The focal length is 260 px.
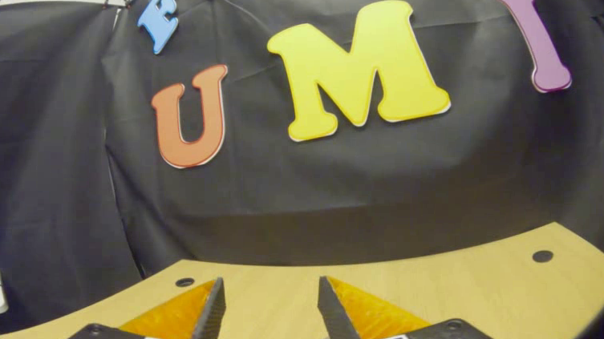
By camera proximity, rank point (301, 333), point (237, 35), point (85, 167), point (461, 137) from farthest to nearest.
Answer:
point (85, 167) > point (237, 35) > point (461, 137) > point (301, 333)

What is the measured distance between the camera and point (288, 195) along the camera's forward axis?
562 mm

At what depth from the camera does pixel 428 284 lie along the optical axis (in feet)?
1.348

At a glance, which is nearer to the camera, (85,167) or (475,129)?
(475,129)

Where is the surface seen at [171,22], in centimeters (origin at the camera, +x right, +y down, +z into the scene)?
(-45.9, -61.7, 70.5)

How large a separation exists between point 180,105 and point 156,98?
0.126 metres

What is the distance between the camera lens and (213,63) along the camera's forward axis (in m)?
0.635

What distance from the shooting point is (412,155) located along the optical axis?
476 millimetres

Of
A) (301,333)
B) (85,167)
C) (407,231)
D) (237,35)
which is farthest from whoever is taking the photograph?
(85,167)

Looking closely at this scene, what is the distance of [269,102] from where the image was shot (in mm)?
571

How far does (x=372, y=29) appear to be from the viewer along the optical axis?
475 mm

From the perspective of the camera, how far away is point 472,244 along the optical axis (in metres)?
0.465

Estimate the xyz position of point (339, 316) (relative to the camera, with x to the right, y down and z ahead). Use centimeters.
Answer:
(2.0, 7.7, 10.2)

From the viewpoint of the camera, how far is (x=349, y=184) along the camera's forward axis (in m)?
0.523

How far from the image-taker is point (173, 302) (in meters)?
0.107

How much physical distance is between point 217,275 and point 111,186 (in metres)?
0.599

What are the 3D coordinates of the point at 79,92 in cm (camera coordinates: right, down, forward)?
(-90.9, -36.6, 72.3)

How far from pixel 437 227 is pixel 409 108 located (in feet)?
0.931

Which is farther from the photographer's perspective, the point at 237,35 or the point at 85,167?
the point at 85,167

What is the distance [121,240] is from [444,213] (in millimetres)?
1050

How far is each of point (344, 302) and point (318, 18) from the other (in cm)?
63.3

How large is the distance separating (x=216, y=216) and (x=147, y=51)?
751mm

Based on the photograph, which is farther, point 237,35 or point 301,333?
point 237,35
